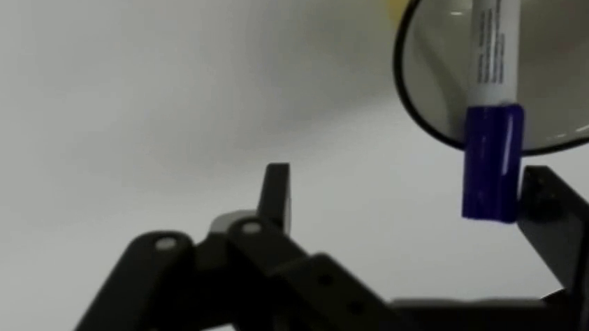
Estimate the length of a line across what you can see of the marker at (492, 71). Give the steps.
True span ≈ 1.6 cm
Edges: (470, 70), (518, 73)
Span in pixels = √((518 - 470)² + (73 - 70)²) = 48 px
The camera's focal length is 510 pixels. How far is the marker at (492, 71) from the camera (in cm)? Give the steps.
Distance from the camera = focal length × true span / span in pixels = 510 × 1.6 / 48 = 17.0 cm
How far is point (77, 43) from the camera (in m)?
0.246
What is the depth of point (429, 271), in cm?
42.2
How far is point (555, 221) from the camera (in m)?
0.141
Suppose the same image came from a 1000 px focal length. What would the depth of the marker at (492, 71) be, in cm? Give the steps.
Distance from the camera = focal length × true span / span in pixels = 1000 × 1.6 / 48 = 33.3 cm
